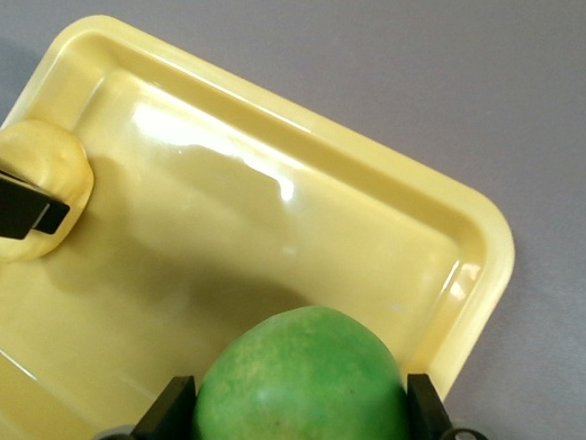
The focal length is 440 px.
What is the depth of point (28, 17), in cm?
33.9
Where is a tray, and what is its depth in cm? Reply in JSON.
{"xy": [306, 217], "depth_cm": 26.5}
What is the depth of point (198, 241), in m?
0.28
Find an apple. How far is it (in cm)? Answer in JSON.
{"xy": [296, 406], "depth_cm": 12.4}
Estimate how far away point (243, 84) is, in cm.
25.9
